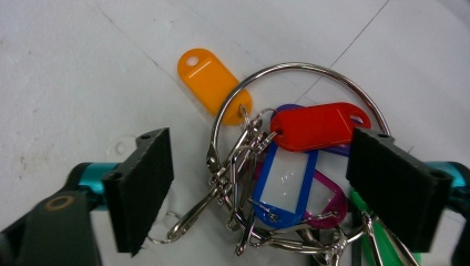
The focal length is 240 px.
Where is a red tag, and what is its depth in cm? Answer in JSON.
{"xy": [312, 128], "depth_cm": 10.6}
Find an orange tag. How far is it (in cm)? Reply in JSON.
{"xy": [206, 75], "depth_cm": 12.6}
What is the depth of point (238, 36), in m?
0.13
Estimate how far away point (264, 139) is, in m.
0.11
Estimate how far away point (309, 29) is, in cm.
12.7
